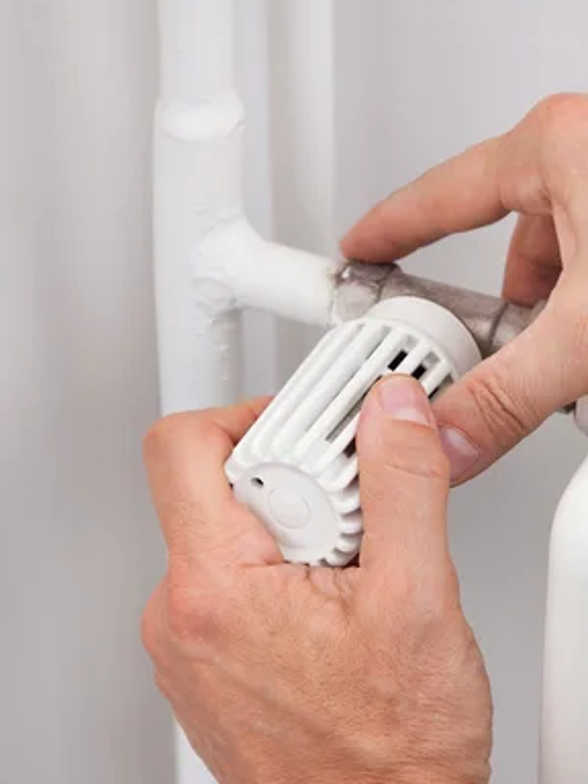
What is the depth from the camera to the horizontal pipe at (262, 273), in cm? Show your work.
Opposite edges: (193, 256), (334, 283)
True size across the view ~ 4.5 cm
Size in pixels = sqrt((334 - 193)**2 + (283 - 256)**2) = 144 px
Focal length ~ 2920 px
Distance from the camera = focal length * true size / size in pixels = 2920 * 4.5 / 144 = 91.2 cm
